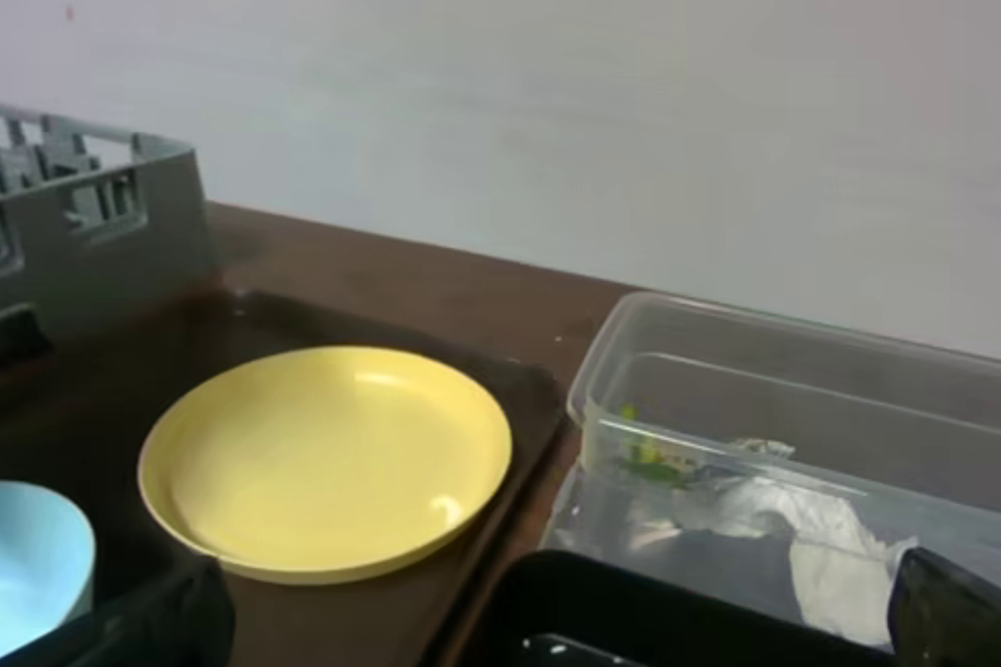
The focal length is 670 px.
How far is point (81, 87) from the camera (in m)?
0.686
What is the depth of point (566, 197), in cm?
59.7
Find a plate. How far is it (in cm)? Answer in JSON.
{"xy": [327, 461], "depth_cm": 36.3}
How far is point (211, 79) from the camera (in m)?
0.641
